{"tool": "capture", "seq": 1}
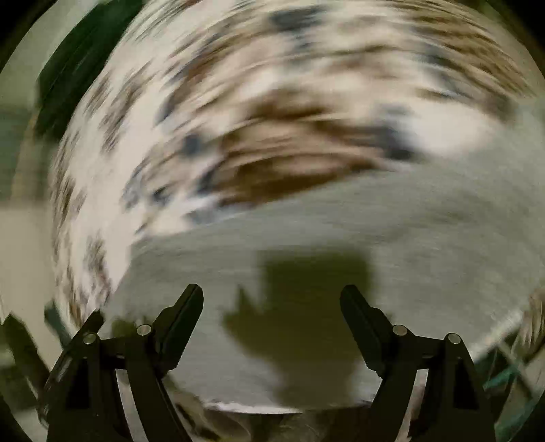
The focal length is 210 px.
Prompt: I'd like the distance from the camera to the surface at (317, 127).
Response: From the lens, the surface at (317, 127) is about 83 mm away.

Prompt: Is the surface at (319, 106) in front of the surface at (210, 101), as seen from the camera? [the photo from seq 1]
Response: Yes.

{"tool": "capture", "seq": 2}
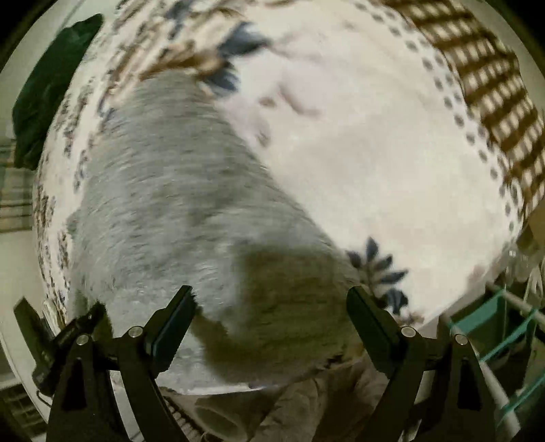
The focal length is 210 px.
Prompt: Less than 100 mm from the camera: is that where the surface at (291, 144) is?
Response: No.

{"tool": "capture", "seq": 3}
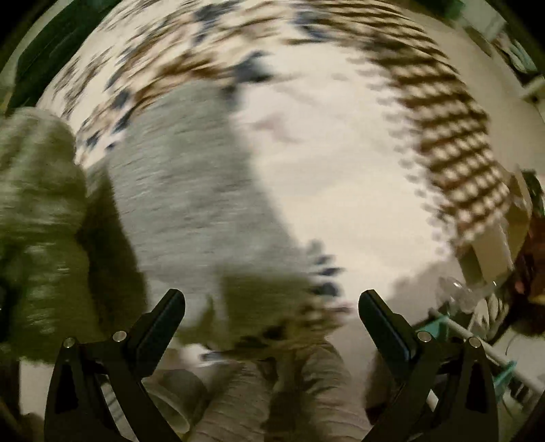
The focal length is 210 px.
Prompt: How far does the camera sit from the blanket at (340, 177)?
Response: From where the picture was taken, the blanket at (340, 177) is about 227 mm away.

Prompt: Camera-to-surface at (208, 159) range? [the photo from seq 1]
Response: The surface at (208, 159) is at a depth of 105 mm.

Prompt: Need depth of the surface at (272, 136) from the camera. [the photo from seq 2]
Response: Seen from the camera, the surface at (272, 136) lies at a depth of 165 mm.

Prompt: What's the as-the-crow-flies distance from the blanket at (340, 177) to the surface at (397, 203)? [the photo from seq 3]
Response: The surface at (397, 203) lies at a distance from the blanket at (340, 177) of about 80 mm.

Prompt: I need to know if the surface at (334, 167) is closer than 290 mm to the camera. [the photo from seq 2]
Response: Yes.

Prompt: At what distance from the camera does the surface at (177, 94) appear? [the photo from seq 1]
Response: The depth at the surface at (177, 94) is 114 mm.

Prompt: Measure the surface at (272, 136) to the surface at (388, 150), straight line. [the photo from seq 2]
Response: The segment joining the surface at (272, 136) and the surface at (388, 150) has a length of 99 mm.

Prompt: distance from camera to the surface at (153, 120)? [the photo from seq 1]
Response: Measured from the camera, the surface at (153, 120) is 123 mm away.

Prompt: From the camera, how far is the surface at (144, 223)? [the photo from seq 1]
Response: The depth of the surface at (144, 223) is 131 mm.

